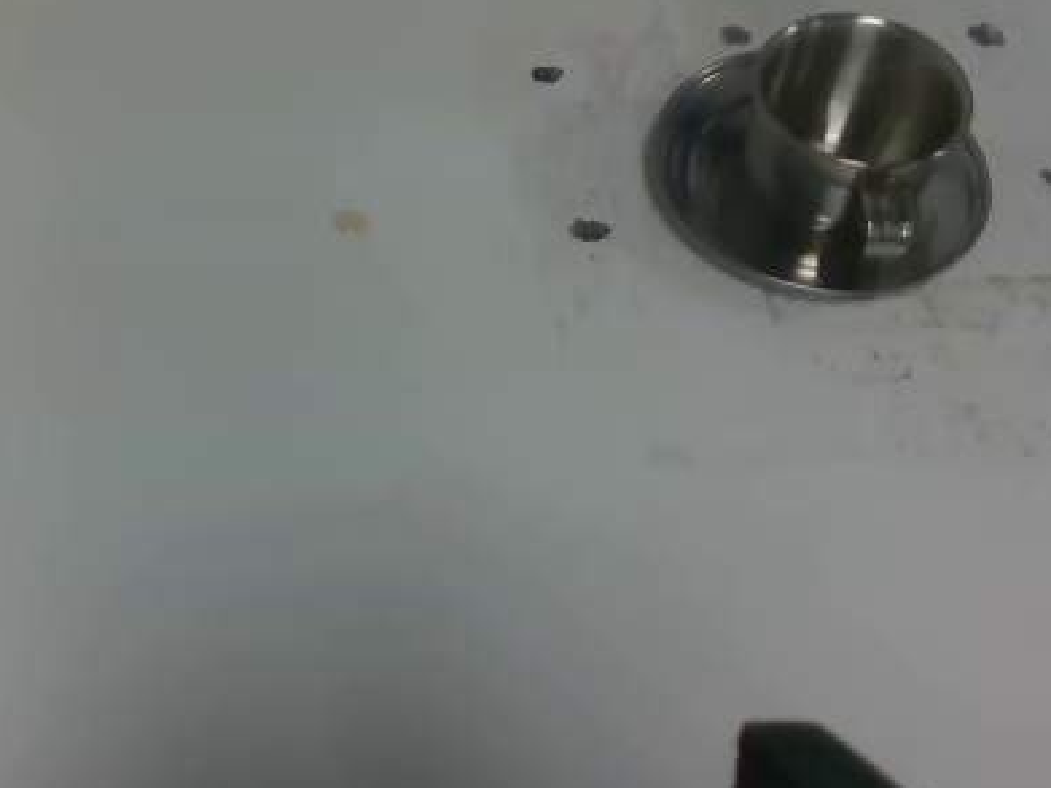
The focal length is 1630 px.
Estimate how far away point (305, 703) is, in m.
0.387
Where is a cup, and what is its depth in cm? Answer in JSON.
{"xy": [864, 100], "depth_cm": 46.1}
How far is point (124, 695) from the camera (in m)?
0.388
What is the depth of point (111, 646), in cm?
39.5
